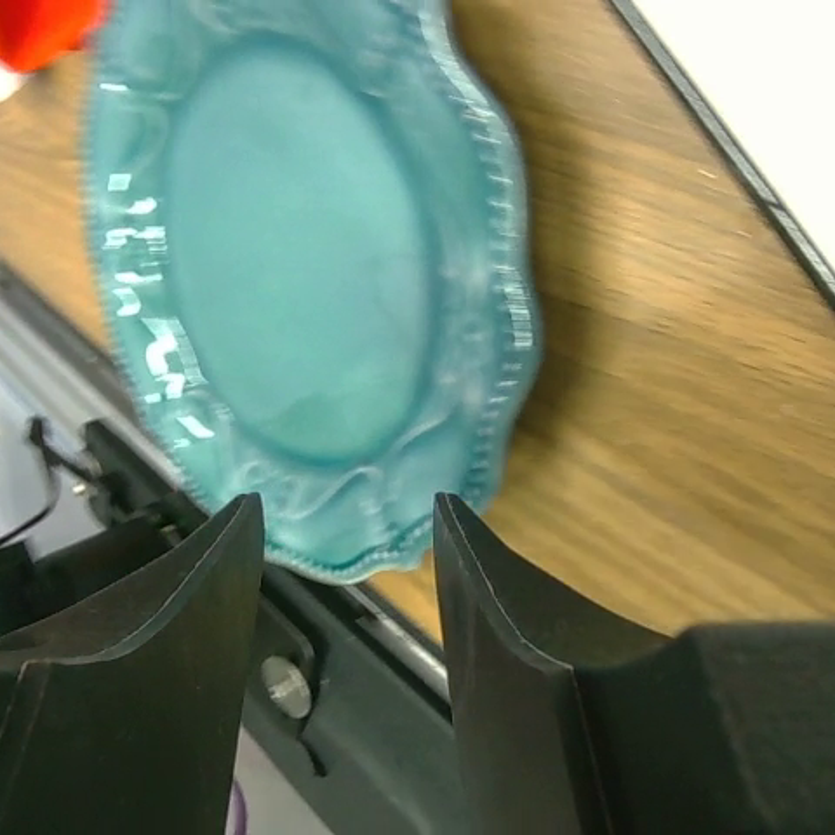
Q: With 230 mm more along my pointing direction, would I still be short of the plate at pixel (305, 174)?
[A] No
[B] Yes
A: [A] No
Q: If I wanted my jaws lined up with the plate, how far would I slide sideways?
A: 13 mm to the left.
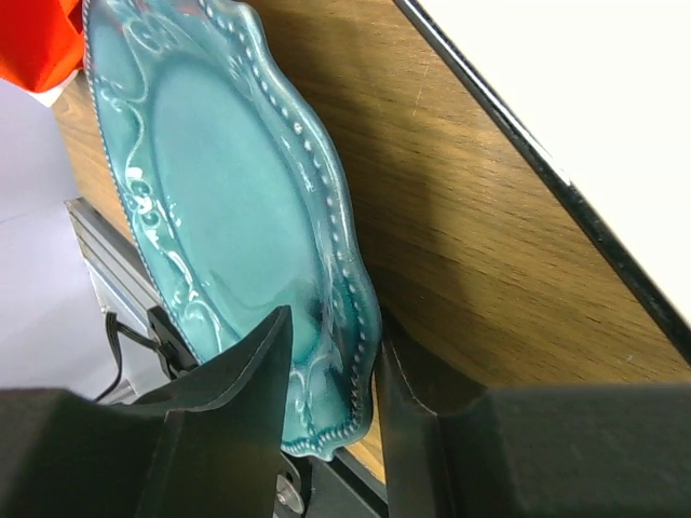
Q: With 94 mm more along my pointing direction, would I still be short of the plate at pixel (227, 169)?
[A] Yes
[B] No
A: [B] No
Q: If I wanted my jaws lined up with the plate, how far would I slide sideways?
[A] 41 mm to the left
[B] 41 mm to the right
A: [A] 41 mm to the left
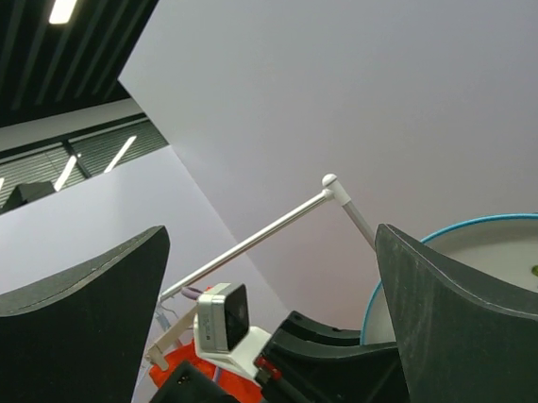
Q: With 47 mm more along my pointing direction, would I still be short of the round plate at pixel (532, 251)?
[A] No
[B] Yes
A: [A] No
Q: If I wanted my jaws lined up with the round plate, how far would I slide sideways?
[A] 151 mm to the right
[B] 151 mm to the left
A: [A] 151 mm to the right
